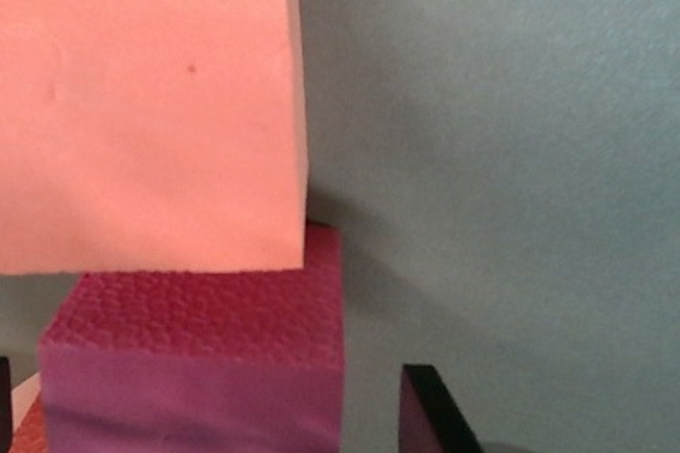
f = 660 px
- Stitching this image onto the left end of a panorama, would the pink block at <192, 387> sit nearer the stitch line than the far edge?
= no
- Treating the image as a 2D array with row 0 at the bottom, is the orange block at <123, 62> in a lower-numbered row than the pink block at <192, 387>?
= no
